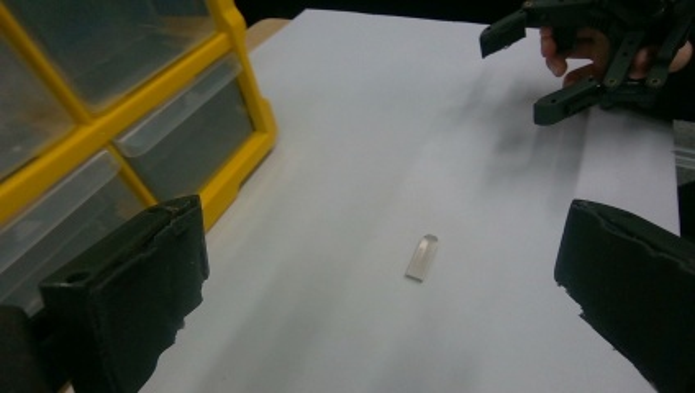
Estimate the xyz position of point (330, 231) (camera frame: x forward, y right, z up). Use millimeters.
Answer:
(284, -14, -28)

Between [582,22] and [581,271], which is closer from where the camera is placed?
[581,271]

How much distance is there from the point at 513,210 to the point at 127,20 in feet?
0.963

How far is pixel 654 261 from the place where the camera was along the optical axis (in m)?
0.065

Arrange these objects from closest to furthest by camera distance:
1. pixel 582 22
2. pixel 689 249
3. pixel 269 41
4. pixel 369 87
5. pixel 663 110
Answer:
pixel 689 249 < pixel 582 22 < pixel 663 110 < pixel 369 87 < pixel 269 41

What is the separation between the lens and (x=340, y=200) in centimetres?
30.5

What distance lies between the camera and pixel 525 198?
284mm

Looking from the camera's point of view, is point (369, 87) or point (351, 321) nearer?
point (351, 321)

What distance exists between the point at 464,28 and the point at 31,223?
507 millimetres

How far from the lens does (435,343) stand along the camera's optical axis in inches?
8.61

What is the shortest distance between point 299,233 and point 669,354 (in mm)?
242

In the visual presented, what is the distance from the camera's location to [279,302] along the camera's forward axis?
0.813 feet

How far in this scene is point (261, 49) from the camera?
512 millimetres

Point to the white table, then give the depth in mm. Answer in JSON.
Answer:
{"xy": [392, 105], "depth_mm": 388}

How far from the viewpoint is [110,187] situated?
8.77 inches

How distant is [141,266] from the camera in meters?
0.064

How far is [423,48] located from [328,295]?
1.174ft

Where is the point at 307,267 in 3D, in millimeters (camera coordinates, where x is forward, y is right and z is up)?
(264, -30, -53)
